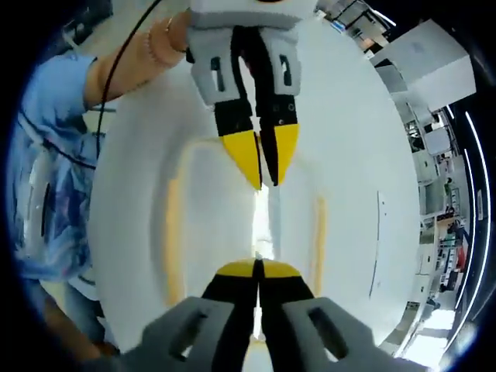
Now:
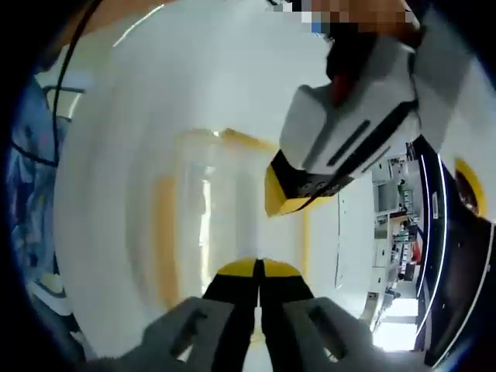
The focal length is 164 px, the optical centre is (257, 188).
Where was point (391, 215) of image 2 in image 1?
[438, 218]
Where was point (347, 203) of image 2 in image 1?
[388, 204]
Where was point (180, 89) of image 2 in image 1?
[196, 100]
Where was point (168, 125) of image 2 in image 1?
[186, 134]
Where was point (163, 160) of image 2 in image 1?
[181, 164]
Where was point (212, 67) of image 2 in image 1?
hidden
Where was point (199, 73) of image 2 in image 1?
hidden
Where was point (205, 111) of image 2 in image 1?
hidden
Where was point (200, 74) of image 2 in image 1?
hidden
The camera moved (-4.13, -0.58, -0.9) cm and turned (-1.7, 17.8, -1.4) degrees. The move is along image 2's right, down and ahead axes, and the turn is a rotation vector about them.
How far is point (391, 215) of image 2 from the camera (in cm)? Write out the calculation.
In image 1: (438, 218)
Lens distortion: too large to triangulate
Depth by eye ≈ 165.9 cm
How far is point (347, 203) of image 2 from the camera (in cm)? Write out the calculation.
In image 1: (388, 204)
Lens distortion: too large to triangulate
Depth by eye ≈ 46.8 cm
